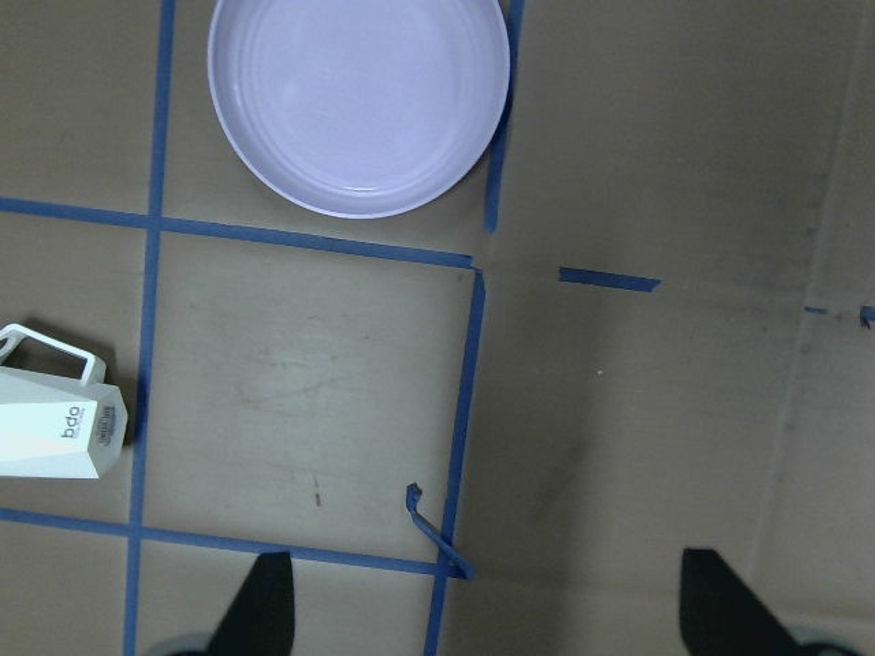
Compared with the right side of the image, does the left side show less or more of the cup?
Answer:
more
Seen from the camera, to align the gripper with the cup, should I move the gripper right or left?
Answer:
left
